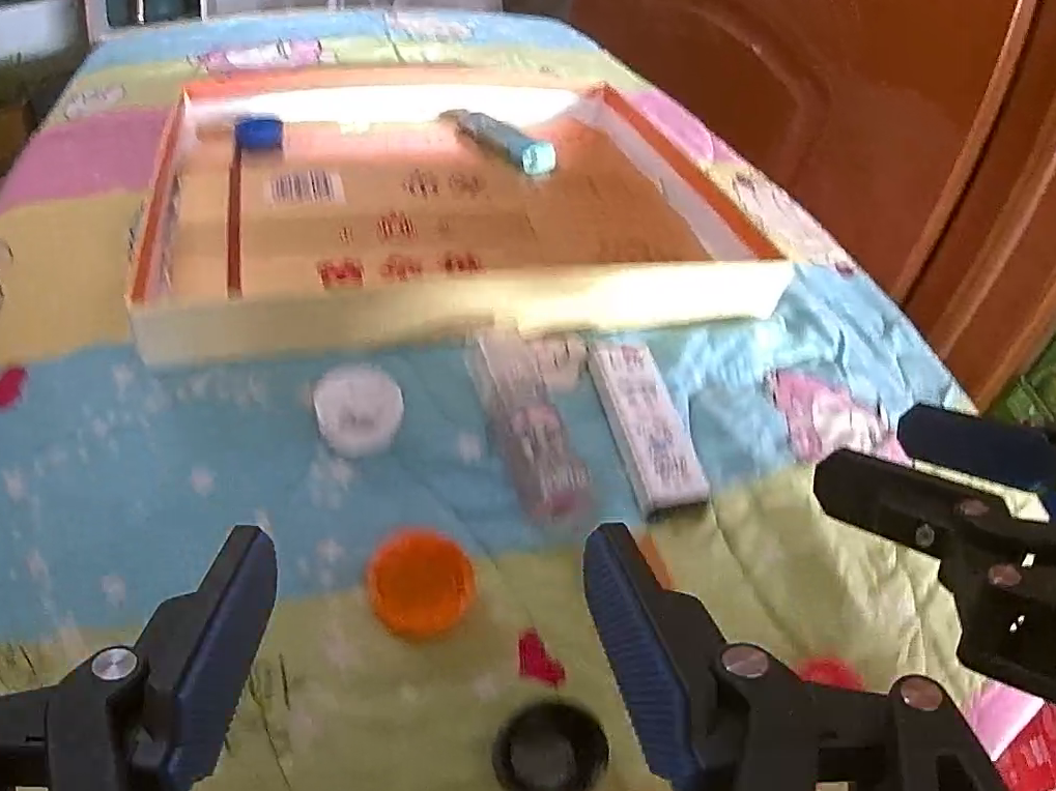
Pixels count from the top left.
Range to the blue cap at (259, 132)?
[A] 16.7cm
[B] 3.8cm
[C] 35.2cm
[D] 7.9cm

C

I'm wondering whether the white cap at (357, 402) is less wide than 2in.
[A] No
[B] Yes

B

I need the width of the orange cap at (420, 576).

3.1cm

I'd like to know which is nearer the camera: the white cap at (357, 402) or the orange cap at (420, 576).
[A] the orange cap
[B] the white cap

A

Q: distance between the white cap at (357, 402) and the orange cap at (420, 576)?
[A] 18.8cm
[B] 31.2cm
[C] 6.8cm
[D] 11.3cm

C

